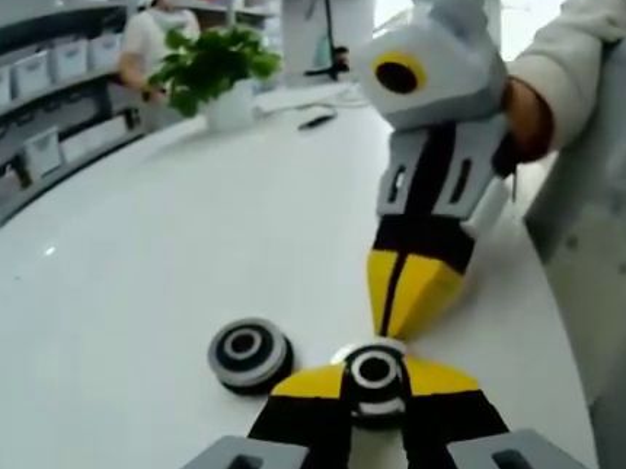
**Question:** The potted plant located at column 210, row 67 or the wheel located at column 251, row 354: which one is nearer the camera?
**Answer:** The wheel.

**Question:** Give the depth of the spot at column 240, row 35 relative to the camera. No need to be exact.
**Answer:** About 67cm.

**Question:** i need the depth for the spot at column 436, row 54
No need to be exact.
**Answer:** About 12cm.

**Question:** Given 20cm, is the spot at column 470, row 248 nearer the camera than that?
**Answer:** Yes.

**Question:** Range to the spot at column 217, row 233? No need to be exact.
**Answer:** About 29cm.

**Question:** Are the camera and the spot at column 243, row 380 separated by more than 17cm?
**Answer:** No.

